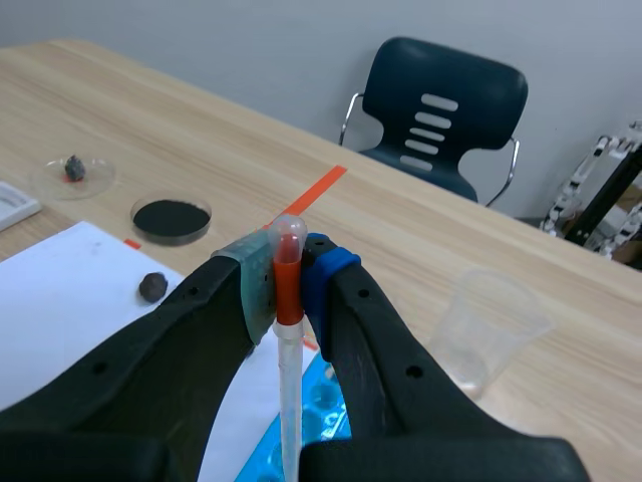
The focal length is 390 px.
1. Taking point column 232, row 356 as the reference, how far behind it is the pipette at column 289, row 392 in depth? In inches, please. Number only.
1.1
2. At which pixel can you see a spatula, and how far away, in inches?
not in frame
